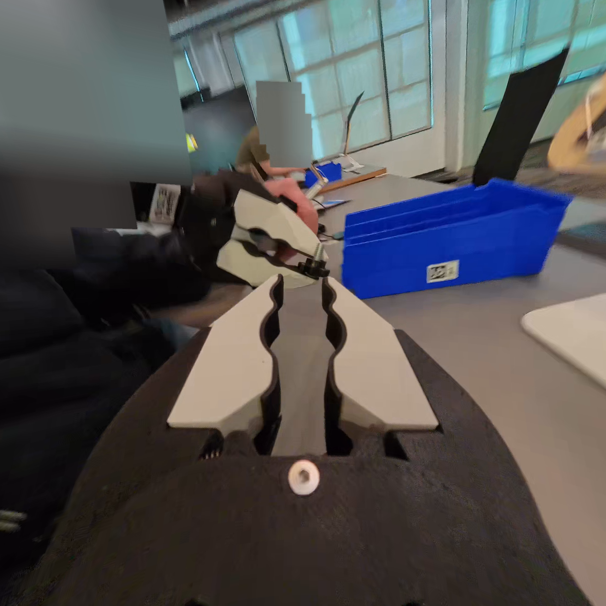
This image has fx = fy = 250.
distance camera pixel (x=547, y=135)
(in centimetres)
419.6

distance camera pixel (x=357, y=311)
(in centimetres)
10.4

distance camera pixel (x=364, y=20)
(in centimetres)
384.9

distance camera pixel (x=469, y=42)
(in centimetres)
373.4

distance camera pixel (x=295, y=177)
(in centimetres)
282.1

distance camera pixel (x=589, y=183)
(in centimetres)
240.5

